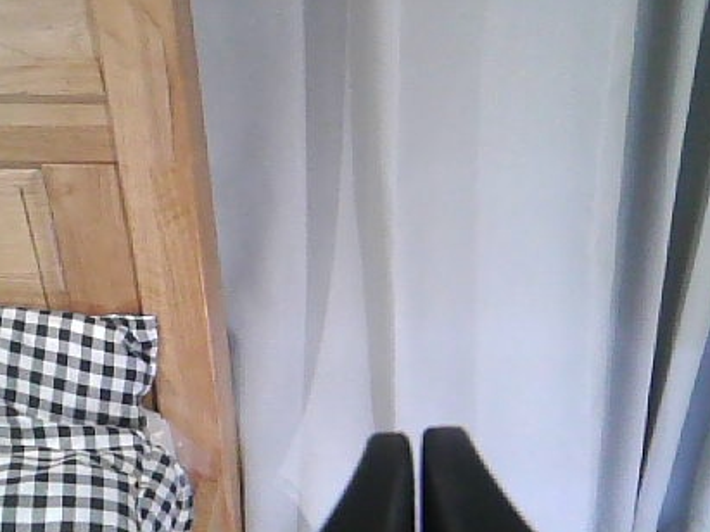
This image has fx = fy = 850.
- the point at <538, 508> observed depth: 37.9 in
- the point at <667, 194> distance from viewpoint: 35.8 in
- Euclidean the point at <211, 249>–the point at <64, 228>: 4.9 in
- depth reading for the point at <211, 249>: 31.3 in
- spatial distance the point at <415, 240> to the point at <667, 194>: 11.8 in
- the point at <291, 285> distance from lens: 35.4 in
